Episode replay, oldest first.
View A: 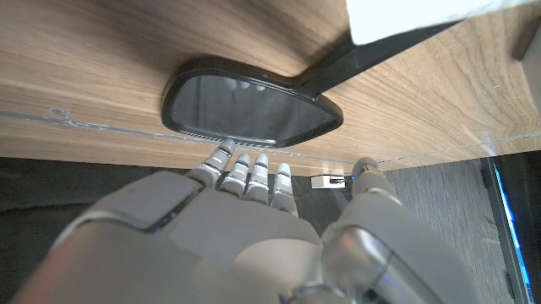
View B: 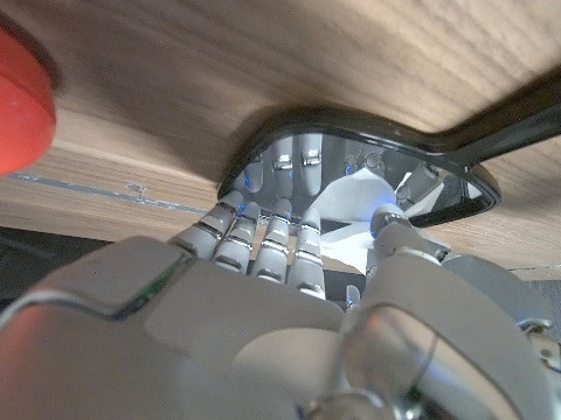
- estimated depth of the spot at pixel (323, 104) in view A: 18 centimeters
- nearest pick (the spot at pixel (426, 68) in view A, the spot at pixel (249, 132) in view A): the spot at pixel (426, 68) in view A
